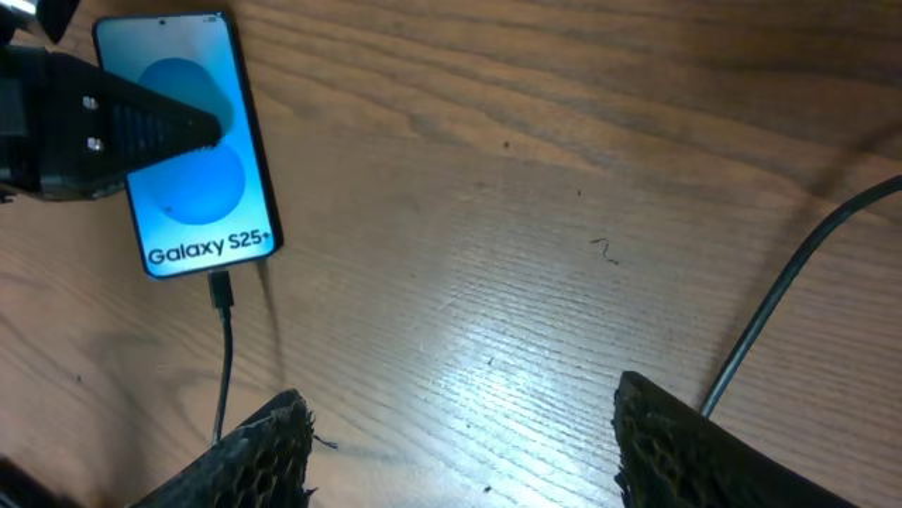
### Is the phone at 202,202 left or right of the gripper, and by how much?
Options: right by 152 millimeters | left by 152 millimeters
left by 152 millimeters

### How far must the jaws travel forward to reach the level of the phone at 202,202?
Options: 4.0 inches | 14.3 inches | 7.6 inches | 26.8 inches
7.6 inches

